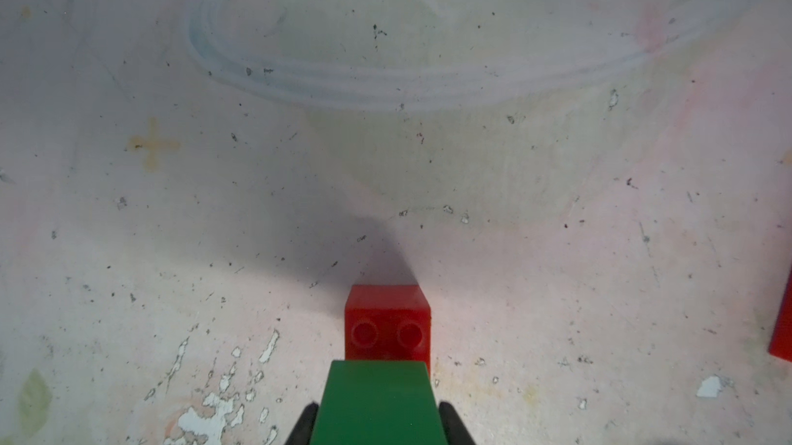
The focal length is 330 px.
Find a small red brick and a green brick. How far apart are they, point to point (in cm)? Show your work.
Small red brick: pixel (387, 324), depth ≈ 11.5 cm
Green brick: pixel (378, 410), depth ≈ 8.0 cm
Gap in the image plane ≈ 1.0 cm
Depth gap = 11.5 - 8.0 = 3.5 cm
Straight-line distance = √(gap in the image plane² + depth gap²) = √(1.0² + 3.5²) = 3.6 cm
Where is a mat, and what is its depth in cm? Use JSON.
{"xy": [123, 212], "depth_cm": 15.8}
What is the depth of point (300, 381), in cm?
15.9
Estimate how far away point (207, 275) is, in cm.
15.9
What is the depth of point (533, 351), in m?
0.16
